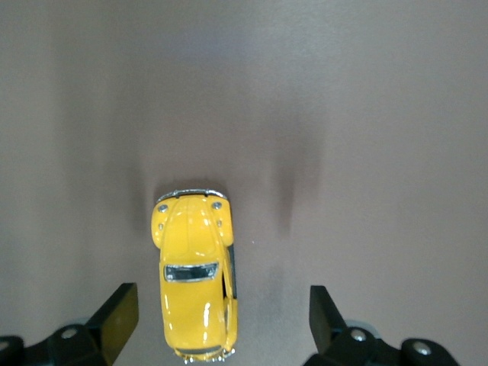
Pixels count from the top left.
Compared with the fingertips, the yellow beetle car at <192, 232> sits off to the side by 1.8 centimetres to the left.
